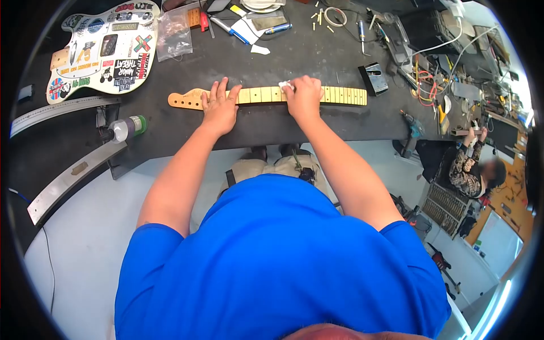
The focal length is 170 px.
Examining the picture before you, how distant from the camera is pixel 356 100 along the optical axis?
518 mm

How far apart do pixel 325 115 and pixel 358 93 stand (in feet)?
0.50

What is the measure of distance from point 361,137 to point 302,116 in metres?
0.33

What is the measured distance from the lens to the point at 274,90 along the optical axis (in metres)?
0.48

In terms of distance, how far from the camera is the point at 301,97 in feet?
1.36

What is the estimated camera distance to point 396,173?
1684 millimetres

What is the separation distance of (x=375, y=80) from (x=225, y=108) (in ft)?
1.74

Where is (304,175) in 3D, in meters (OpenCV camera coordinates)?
(0.101, 0.020, 0.584)

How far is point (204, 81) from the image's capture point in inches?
18.02

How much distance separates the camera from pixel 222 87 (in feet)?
1.45

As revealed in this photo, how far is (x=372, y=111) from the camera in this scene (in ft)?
1.86

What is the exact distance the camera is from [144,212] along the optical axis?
235mm

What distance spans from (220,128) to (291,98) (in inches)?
8.20

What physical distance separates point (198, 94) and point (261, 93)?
0.630 feet

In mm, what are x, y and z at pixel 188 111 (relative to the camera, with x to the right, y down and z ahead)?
(-271, -181, 478)

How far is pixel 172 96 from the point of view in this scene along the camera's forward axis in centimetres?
44.3

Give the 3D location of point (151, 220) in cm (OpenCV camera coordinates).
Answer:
(-20.2, 8.4, 22.4)

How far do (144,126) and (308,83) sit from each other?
0.53 metres
